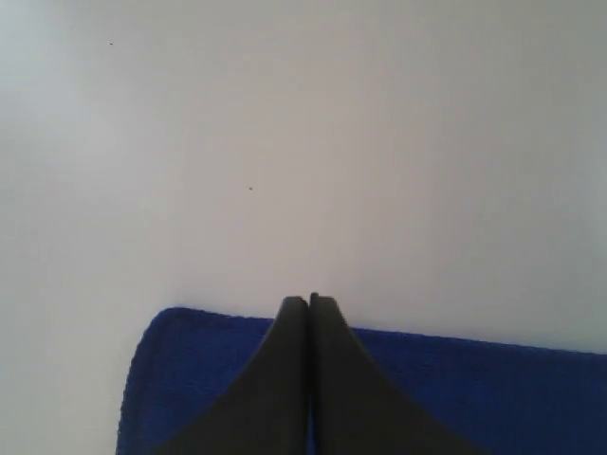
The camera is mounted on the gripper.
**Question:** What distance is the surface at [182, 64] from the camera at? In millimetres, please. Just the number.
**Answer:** 196

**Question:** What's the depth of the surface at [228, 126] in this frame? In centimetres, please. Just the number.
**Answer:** 18.6

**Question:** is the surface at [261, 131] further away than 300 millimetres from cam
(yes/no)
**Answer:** no

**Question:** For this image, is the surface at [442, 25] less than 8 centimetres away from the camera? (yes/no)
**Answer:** no

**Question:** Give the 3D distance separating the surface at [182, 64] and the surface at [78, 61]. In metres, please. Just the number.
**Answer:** 0.043

